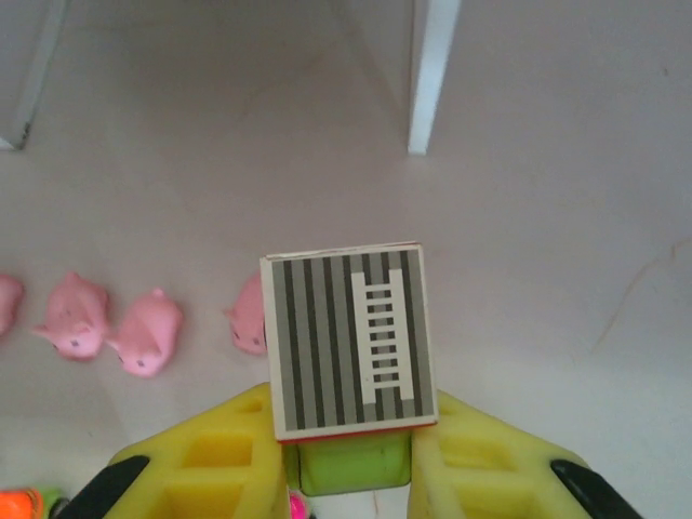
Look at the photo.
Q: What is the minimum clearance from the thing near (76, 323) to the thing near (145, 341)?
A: 0.5 inches
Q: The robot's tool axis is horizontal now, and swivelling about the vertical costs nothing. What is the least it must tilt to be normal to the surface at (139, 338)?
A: 82 degrees
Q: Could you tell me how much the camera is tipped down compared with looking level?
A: 74 degrees
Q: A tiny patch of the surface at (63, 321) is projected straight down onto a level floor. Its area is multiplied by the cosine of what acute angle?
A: 4 degrees
